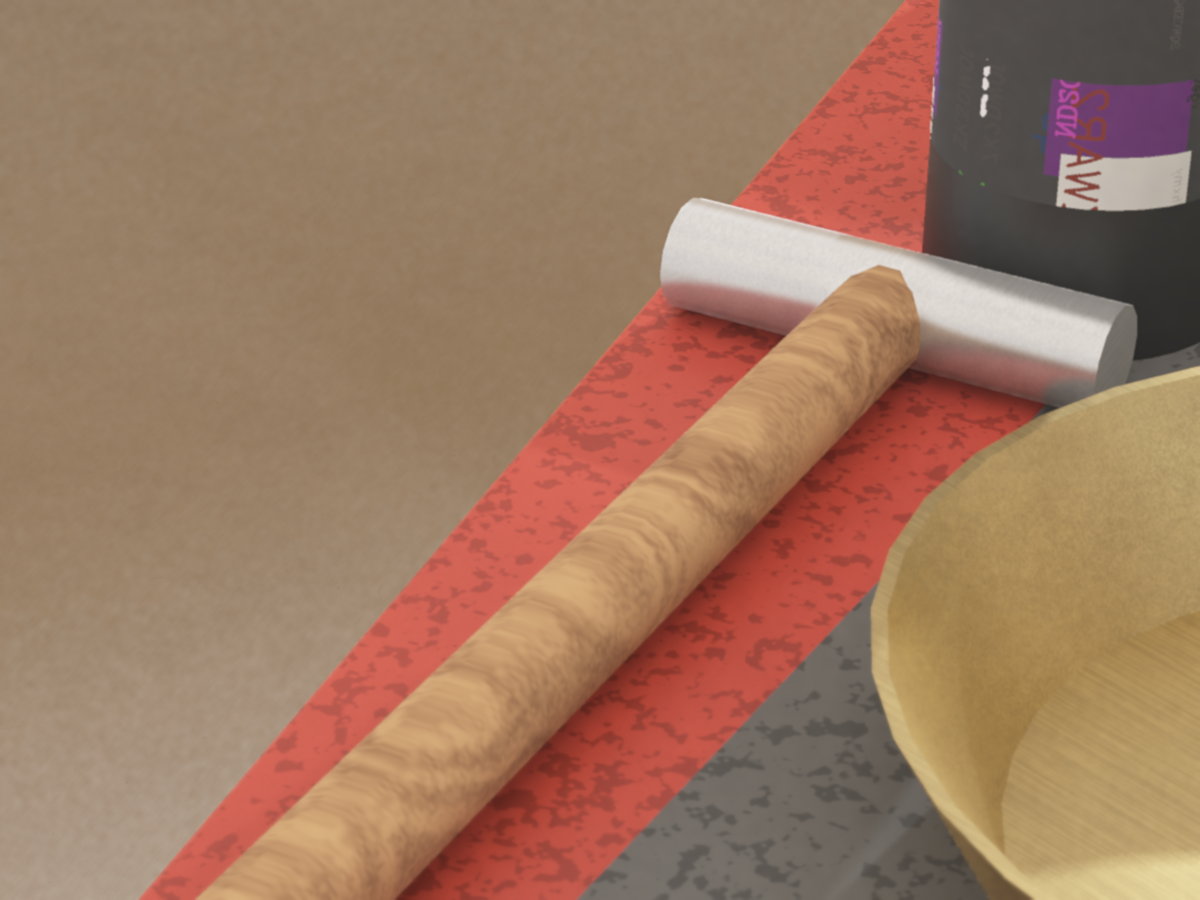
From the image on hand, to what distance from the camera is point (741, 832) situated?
0.636 meters

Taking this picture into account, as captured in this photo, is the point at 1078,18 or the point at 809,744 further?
the point at 1078,18

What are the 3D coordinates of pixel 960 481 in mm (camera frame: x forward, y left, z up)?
(661, -70, -6)

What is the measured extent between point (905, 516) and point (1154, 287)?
0.319 feet

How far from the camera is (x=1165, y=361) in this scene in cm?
79.9

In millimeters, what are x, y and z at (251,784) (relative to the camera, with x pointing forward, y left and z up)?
(648, 67, -64)

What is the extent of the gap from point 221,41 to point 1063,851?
2765 mm

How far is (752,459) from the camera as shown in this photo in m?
0.713

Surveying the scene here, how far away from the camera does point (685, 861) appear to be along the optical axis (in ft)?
2.062

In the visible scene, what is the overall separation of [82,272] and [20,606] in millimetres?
523

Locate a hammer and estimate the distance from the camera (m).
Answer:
(678, 519), 0.689 m

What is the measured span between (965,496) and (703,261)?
6.09 inches

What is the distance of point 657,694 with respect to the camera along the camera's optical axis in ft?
2.221

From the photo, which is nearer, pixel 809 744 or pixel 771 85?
pixel 809 744

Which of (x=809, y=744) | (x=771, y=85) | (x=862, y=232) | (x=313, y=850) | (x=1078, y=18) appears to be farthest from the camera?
(x=771, y=85)

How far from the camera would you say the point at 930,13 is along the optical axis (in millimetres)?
980

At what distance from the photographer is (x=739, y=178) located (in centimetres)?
306.3

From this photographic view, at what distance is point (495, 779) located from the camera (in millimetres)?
628
